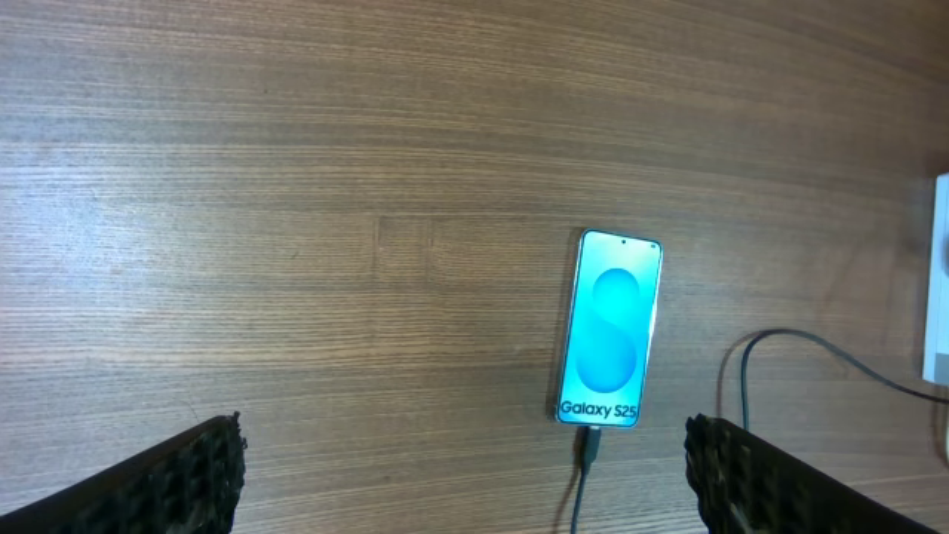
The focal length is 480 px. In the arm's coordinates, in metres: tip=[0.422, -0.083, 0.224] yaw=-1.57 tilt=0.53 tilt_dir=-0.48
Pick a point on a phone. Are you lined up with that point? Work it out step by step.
Phone: at (611, 321)
Spot straight below the gripper: (382, 319)
Error right in the picture: about 0.171 m
Error up in the picture: about -0.003 m
Picture right, in the arm's axes = (cos(yaw), sin(yaw)) = (cos(-1.57), sin(-1.57)) = (0.001, -1.000)
Picture up, in the arm's axes = (-sin(yaw), cos(yaw)) = (1.000, 0.001)
Move = error right * picture right + error up * picture up = 0.171 * (0.001, -1.000) + (-0.003) * (1.000, 0.001) = (-0.003, -0.171) m
Target = tip + move = (0.422, -0.083) + (-0.003, -0.171) = (0.419, -0.254) m
Length of the move = sqrt((-0.003)^2 + (-0.171)^2) = 0.171 m
Lined up (within 0.02 m)? 0.171 >= 0.02, so no
